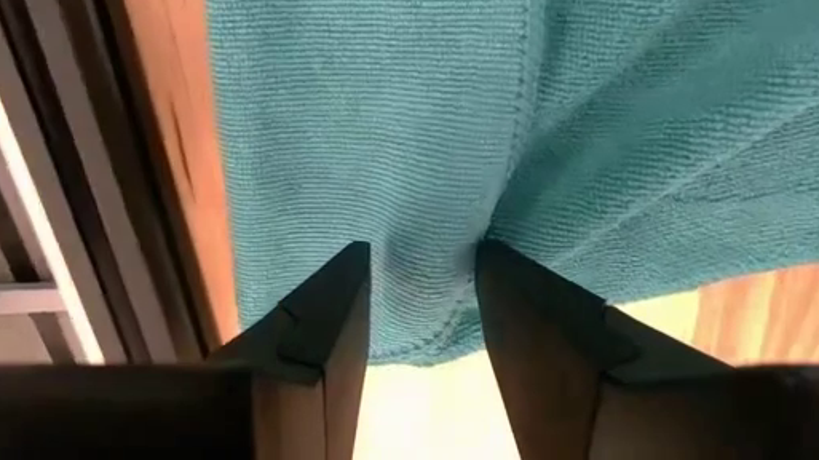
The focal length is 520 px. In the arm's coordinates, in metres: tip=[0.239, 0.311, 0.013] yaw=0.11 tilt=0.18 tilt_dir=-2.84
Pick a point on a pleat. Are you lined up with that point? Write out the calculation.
Pleat: pixel (495, 211)
Where the gripper would land: (432, 258)
Gap right in the image: about 0.013 m
Gap up in the image: about 0.010 m
Image right, in the arm's axes = (cos(yaw), sin(yaw)) = (cos(0.11), sin(0.11)) = (0.994, 0.110)
Image up, in the arm's axes = (-sin(yaw), cos(yaw)) = (-0.110, 0.994)
Move = gap right * image right + gap up * image up = 0.013 * (0.994, 0.110) + 0.010 * (-0.110, 0.994) = (0.012, 0.011) m
Goal = tip + move = (0.239, 0.311) + (0.012, 0.011) = (0.251, 0.322) m
Length of the move = sqrt(0.012^2 + 0.011^2) = 0.016 m
Lined up (within 0.02 m)? 0.016 < 0.02, so yes
